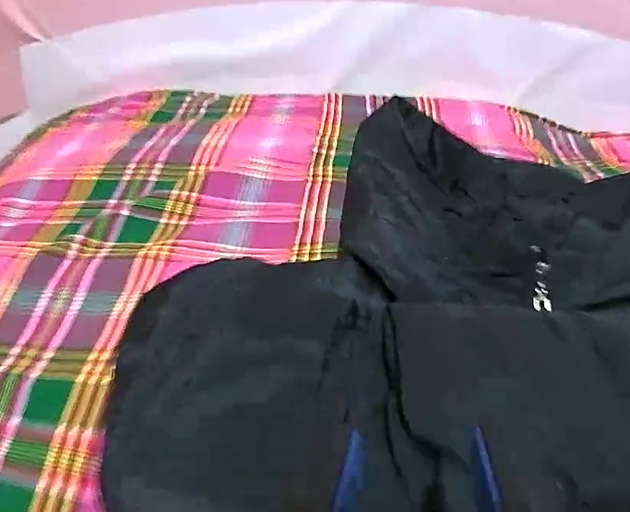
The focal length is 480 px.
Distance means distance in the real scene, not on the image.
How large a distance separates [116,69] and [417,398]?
30.13 inches

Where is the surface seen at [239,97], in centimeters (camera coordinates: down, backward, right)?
(-24.5, -70.3, -12.3)

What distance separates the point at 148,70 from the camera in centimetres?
72.6

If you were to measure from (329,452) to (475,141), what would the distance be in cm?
57.1

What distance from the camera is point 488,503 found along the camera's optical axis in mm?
81

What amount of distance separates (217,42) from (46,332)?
1.775 ft

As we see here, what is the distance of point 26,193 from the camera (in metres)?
0.485

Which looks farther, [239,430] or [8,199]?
[8,199]

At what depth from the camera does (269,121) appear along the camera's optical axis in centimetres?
61.0

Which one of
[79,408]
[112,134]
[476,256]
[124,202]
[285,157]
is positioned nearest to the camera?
[79,408]

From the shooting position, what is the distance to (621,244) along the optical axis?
0.998 feet

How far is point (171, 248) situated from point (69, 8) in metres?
0.594

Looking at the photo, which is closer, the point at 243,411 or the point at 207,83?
the point at 243,411

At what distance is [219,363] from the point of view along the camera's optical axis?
0.227 metres

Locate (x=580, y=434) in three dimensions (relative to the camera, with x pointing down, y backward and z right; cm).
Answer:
(7.6, -17.1, 11.3)

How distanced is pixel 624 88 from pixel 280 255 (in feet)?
2.115

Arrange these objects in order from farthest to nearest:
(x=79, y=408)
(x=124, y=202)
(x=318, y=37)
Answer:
(x=318, y=37) → (x=124, y=202) → (x=79, y=408)

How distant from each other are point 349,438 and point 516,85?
71.6 centimetres

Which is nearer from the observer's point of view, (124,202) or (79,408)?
(79,408)

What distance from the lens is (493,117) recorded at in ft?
2.160

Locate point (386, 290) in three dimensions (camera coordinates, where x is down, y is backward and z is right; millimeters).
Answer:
(22, -306, 46)

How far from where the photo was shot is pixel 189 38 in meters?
0.693

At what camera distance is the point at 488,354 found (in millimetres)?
211
